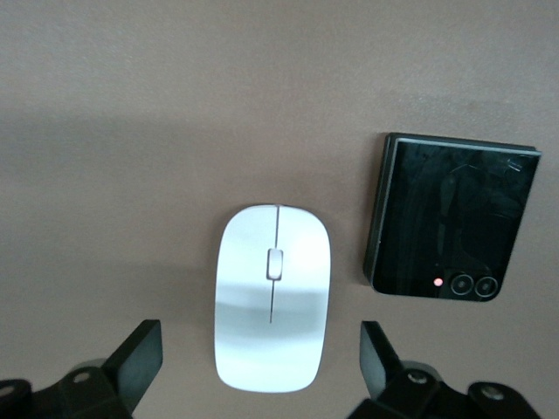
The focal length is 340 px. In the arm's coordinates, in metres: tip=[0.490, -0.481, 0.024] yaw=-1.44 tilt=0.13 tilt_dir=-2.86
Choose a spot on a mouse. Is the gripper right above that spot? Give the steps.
Mouse: at (272, 298)
Spot straight below the gripper: (261, 333)
Offset right in the image ≈ 0.006 m
Offset up in the image ≈ 0.020 m
Image right, in the arm's axes = (cos(yaw), sin(yaw)) = (cos(-1.44), sin(-1.44)) = (0.130, -0.991)
Image up, in the arm's axes = (-sin(yaw), cos(yaw)) = (0.991, 0.130)
Move = offset right × image right + offset up × image up = 0.006 × (0.130, -0.991) + 0.020 × (0.991, 0.130) = (0.021, -0.003) m
Target = tip + move = (0.490, -0.481) + (0.021, -0.003) = (0.511, -0.484) m
Length of the move = √(0.021² + (-0.003)²) = 0.021 m
Lined up (within 0.02 m)? 0.021 ≥ 0.02, so no
